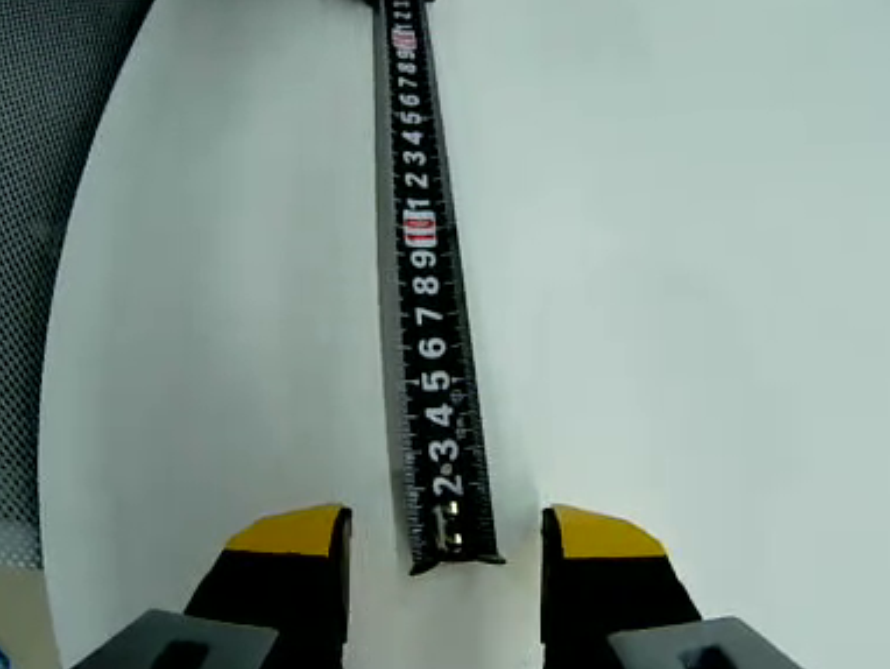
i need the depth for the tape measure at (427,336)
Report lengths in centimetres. 15 centimetres
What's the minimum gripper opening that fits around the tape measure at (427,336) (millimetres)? 26 millimetres
